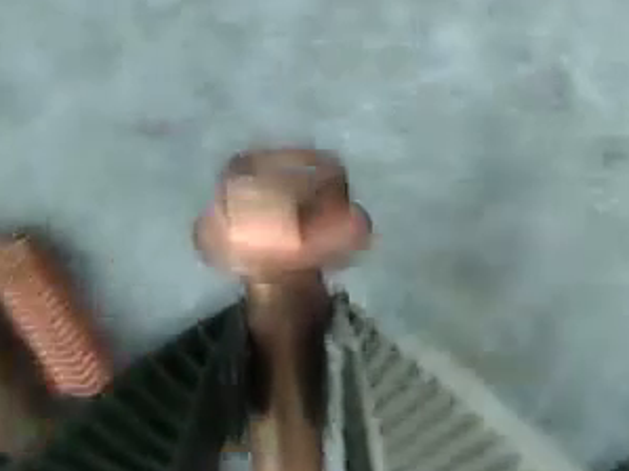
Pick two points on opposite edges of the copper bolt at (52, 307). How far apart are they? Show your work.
Actual span ≈ 1.0 cm
Edge pixels: (15, 329), (74, 294)
Span in the image = √((74 - 15)² + (329 - 294)²) = 69 px
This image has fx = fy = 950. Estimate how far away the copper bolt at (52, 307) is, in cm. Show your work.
Distance = focal length · actual span / span in the image = 950 · 1.0 / 69 = 13.8 cm
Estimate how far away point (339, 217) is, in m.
0.106
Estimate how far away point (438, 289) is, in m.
0.148
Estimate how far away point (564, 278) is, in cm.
14.5
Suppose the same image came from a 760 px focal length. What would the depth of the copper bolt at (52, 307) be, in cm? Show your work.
Distance = focal length · actual span / span in the image = 760 · 1.0 / 69 = 11.0 cm
